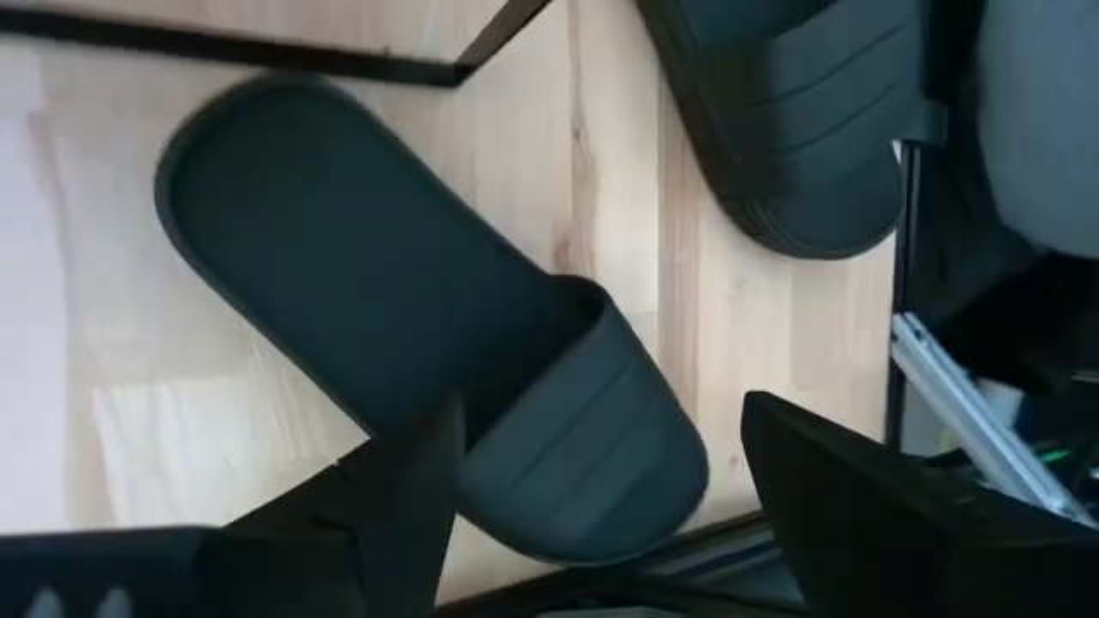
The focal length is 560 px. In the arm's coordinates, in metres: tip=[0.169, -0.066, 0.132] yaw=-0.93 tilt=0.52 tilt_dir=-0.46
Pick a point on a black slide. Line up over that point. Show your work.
Black slide: at (318, 225)
Spot straight below the gripper: (429, 327)
Gap right in the picture ~ -0.041 m
Gap up in the picture ~ 0.040 m
Picture right, in the arm's axes = (cos(yaw), sin(yaw)) = (cos(-0.93), sin(-0.93)) = (0.598, -0.802)
Picture up, in the arm's axes = (-sin(yaw), cos(yaw)) = (0.802, 0.598)
Move = gap right * picture right + gap up * picture up = -0.041 * (0.598, -0.802) + 0.040 * (0.802, 0.598) = (0.008, 0.057) m
Goal = tip + move = (0.169, -0.066) + (0.008, 0.057) = (0.177, -0.009) m
Length of the move = sqrt(0.008**2 + 0.057**2) = 0.058 m
Already lined up (within 0.02 m)? 0.058 >= 0.02, so no
